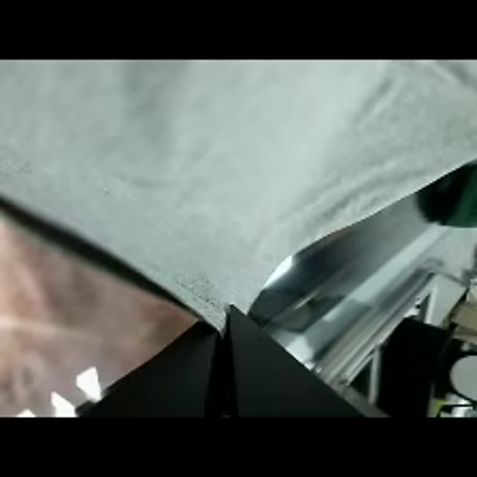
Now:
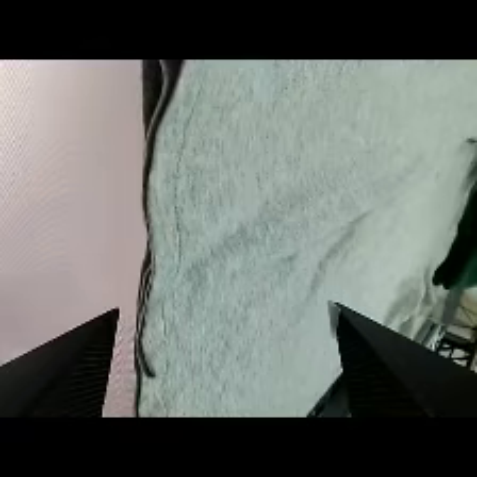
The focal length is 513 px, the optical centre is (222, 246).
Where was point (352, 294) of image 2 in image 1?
[279, 138]
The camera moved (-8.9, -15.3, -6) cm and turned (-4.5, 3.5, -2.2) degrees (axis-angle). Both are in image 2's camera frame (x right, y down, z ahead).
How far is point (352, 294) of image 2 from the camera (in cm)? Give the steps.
In image 1: (279, 138)
Lens distortion: small
Corrected for the turn = (279, 138) rotated by (4.5, -3.5, 2.2) degrees = (253, 98)
Parallax in y = 98 − 294 = -196 px
Pixels from centre = 98 − 246 = -148 px
Depth = (focal length × move down − pixels from centre × move ahead) ÷ parallax = (513 × (-15.3) − (-148) × (-6)) ÷ (-196) = (-7848.9 − 888) ÷ (-196) = -8736.9 ÷ (-196) = 44.6 cm
